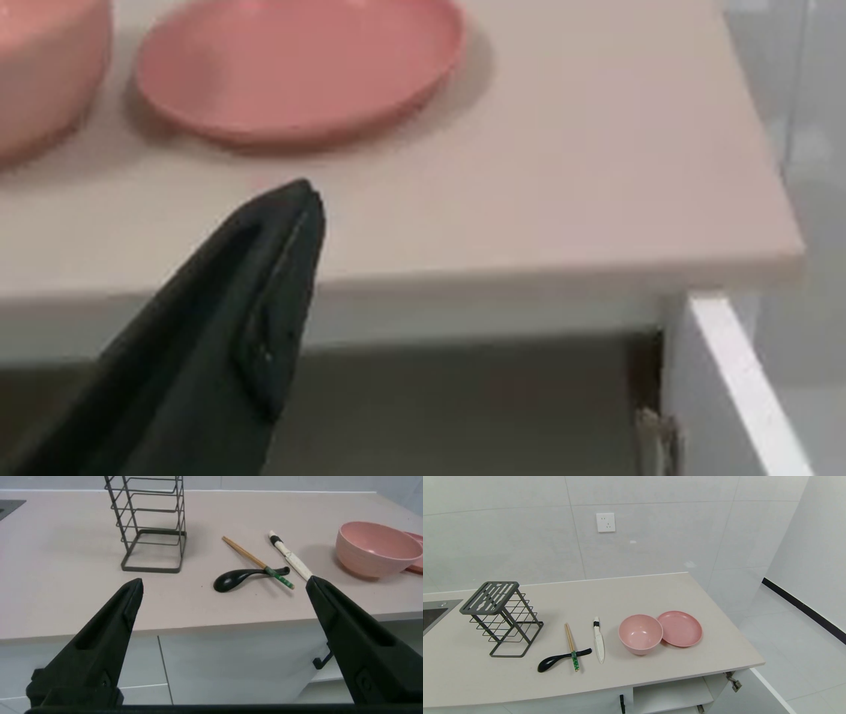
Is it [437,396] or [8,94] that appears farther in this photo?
[437,396]

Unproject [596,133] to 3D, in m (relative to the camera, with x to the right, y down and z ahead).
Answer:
(0.082, -0.049, 0.460)

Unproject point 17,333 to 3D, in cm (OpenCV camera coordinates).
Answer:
(-15.9, 3.9, 43.2)

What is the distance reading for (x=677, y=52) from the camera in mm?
506

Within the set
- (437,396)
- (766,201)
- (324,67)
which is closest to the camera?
(766,201)

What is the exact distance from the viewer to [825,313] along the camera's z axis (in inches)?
47.33

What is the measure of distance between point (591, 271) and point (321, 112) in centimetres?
17.6

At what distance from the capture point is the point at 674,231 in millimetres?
401

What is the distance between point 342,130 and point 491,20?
5.25 inches

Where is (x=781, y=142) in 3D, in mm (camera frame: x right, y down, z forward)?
(389, -105, 1020)

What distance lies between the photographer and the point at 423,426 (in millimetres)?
783

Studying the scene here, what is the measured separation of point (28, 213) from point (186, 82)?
0.345 feet

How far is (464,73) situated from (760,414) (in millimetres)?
248

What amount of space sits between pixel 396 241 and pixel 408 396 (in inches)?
15.98

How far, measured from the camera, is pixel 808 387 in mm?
1264

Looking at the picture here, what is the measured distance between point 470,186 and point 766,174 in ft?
0.437

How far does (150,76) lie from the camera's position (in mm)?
523

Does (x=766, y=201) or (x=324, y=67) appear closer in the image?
(x=766, y=201)

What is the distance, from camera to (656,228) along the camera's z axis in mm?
402

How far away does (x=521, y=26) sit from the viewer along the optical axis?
54.4cm

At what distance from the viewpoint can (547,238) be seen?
0.409m

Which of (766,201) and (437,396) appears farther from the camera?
(437,396)

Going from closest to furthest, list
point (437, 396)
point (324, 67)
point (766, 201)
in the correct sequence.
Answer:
point (766, 201) < point (324, 67) < point (437, 396)
